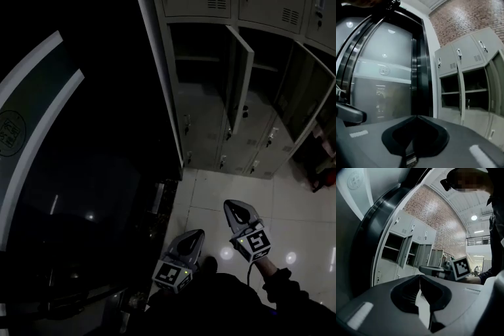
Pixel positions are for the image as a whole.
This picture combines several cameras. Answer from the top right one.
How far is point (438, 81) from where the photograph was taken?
2.440ft

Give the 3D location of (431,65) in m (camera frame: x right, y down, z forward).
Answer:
(0.166, -0.259, 0.759)

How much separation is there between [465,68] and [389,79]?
0.840 meters

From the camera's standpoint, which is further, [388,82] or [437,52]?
[437,52]

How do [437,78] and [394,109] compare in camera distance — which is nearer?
[394,109]

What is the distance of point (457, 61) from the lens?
0.567m

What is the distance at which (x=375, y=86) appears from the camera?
1.569ft

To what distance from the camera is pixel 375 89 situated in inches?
18.70

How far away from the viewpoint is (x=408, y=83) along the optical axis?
2.382ft

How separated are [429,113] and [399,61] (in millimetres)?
753

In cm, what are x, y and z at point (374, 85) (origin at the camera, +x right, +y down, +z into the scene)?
(-46.8, 0.6, 47.2)

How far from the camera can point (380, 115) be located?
44.6 centimetres

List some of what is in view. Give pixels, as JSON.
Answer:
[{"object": "lockers", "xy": [472, 81]}]

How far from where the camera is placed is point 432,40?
102.2cm

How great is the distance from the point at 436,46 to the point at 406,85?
107.8cm

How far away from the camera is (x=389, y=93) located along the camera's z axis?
1.825ft

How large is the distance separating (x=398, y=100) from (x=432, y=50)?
96.2 centimetres
